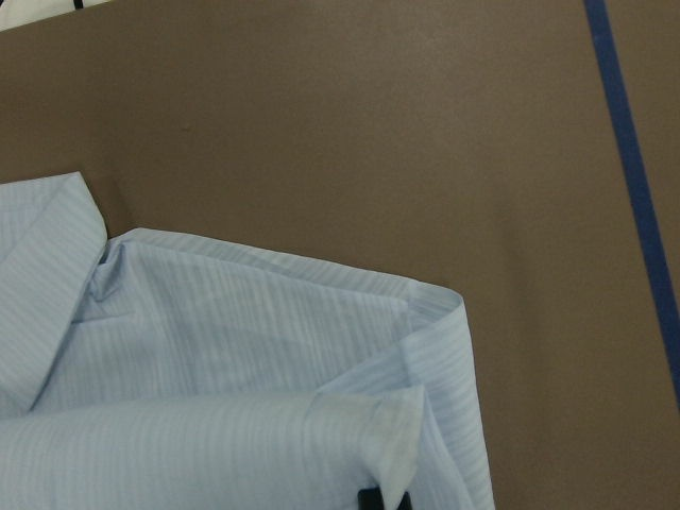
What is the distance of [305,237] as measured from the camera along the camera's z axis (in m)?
0.252

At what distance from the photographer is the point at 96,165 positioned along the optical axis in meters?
0.263

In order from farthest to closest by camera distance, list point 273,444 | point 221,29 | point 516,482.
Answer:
1. point 221,29
2. point 516,482
3. point 273,444

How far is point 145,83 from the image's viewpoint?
0.263 metres

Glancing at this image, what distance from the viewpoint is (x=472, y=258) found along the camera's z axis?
0.244 meters

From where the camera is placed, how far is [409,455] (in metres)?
0.166

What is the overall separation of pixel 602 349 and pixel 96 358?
254mm

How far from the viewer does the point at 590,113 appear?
244 millimetres

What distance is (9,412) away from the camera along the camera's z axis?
0.257 metres

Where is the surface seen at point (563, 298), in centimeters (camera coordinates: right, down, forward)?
(10.8, 2.2, 23.9)

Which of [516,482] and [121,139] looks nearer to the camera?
[516,482]

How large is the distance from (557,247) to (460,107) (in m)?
0.085

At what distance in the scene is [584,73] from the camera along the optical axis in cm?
24.5

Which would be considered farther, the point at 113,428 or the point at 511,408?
the point at 511,408

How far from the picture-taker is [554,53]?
24.7 centimetres

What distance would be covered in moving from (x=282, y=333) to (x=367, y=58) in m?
0.148

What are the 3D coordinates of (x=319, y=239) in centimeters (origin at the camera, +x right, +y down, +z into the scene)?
(-1.1, -0.7, 25.1)

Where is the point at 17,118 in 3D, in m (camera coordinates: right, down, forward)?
(-0.177, -0.074, 0.268)

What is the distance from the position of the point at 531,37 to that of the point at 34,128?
26.7 cm

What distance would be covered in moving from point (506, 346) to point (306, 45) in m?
0.185

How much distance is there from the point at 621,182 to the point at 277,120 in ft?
0.572

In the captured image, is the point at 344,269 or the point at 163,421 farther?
the point at 344,269

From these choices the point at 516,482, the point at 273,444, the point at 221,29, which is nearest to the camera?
the point at 273,444
